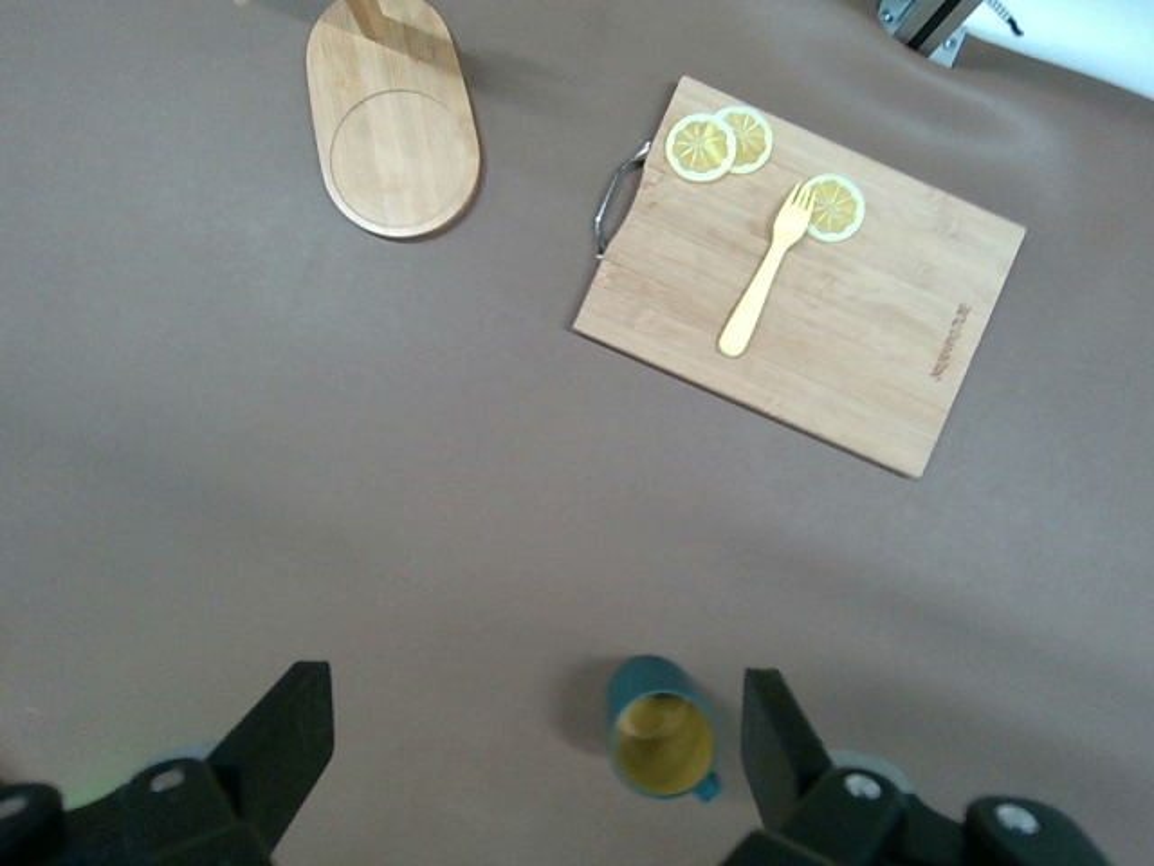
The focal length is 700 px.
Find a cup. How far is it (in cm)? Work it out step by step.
Location: (662, 744)
Edge pixels: (653, 655), (667, 798)
Size in pixels = sqrt((667 - 653)**2 + (798 - 655)**2) = 144 px
Actual size ~ 11.7 cm
Depth = focal length * actual size / size in pixels = 700 * 11.7 / 144 = 56.9 cm
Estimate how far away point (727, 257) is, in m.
0.598
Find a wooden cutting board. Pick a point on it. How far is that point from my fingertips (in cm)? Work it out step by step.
Where the fingertips would meet: at (538, 704), depth ~ 16.4 cm
Wooden cutting board: at (875, 316), depth ~ 60.1 cm
Forward = object depth - fingertip depth = 60.1 - 16.4 = 43.7 cm
Right of the fingertips ~ 26.3 cm
Down from the fingertips ~ -16.9 cm
Straight-line distance = sqrt(forward**2 + right**2 + down**2) = sqrt(43.7**2 + 26.3**2 + (-16.9)**2) = 53.7 cm
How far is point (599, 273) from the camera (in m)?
0.596
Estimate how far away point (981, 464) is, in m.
0.616
